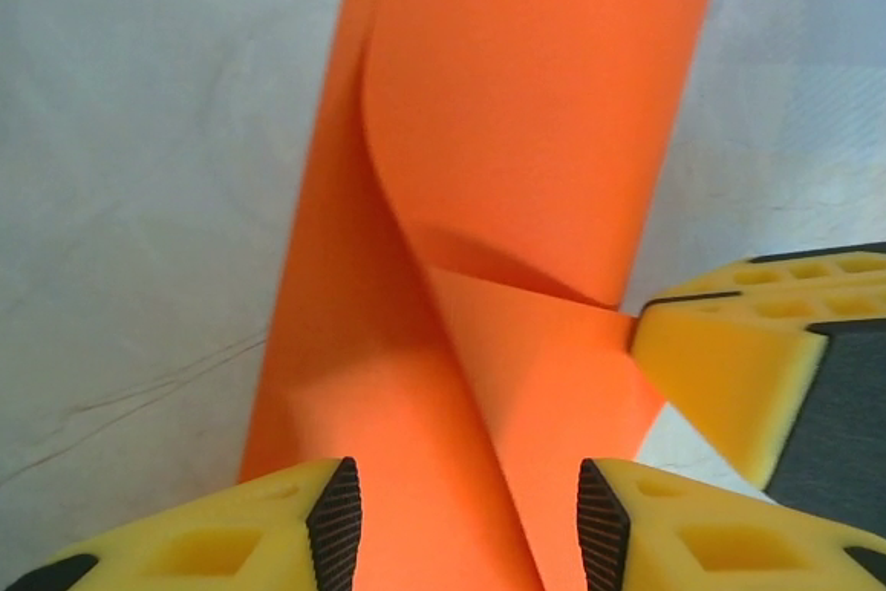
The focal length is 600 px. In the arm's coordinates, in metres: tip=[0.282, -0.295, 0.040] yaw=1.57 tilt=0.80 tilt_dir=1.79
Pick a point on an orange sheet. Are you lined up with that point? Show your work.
Orange sheet: pixel (517, 34)
Going straight down, the gripper lands at: (378, 433)
Gap right in the image ~ 0.033 m
Gap up in the image ~ 0.069 m
Image right, in the arm's axes = (cos(yaw), sin(yaw)) = (cos(1.57), sin(1.57)) = (0.001, 1.000)
Image up, in the arm's axes = (-sin(yaw), cos(yaw)) = (-1.000, 0.001)
Move = gap right * image right + gap up * image up = 0.033 * (0.001, 1.000) + 0.069 * (-1.000, 0.001) = (-0.069, 0.033) m
Goal = tip + move = (0.282, -0.295) + (-0.069, 0.033) = (0.213, -0.262) m
Length of the move = sqrt((-0.069)**2 + 0.033**2) = 0.076 m
Lined up (within 0.02 m)? 0.076 >= 0.02, so no
